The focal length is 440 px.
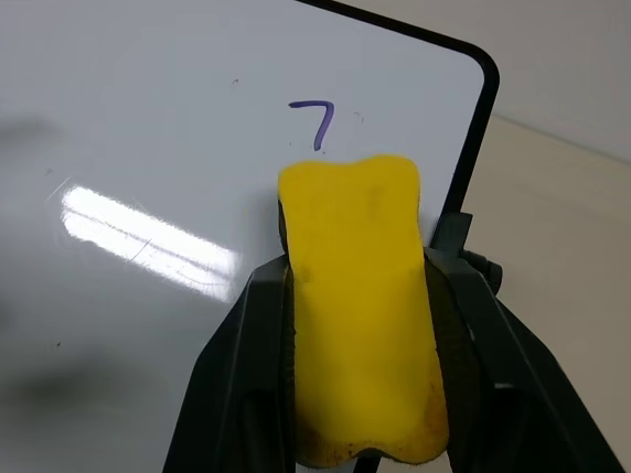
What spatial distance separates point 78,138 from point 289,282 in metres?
0.083

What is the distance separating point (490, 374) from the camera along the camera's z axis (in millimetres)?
63

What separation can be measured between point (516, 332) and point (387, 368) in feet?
0.085

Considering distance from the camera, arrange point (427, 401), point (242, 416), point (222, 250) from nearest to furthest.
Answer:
point (242, 416) < point (427, 401) < point (222, 250)

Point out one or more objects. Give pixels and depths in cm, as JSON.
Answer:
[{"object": "yellow eraser", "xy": [356, 319], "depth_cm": 9.0}]

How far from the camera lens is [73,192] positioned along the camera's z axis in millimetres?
121

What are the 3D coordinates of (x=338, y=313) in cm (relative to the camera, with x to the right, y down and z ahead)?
(0.5, 1.6, 9.1)

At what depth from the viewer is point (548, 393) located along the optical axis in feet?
0.204

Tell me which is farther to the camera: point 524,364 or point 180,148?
point 180,148

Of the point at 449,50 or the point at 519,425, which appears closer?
the point at 519,425

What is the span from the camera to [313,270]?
0.095 meters

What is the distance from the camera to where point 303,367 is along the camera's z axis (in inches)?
3.41

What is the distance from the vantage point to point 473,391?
67 mm

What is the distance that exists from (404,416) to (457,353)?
18 millimetres

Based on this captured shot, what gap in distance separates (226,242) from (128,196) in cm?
3.1

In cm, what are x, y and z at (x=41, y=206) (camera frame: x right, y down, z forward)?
(-7.6, -0.8, 11.8)

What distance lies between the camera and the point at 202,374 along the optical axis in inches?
2.63

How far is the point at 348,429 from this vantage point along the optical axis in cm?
8.1
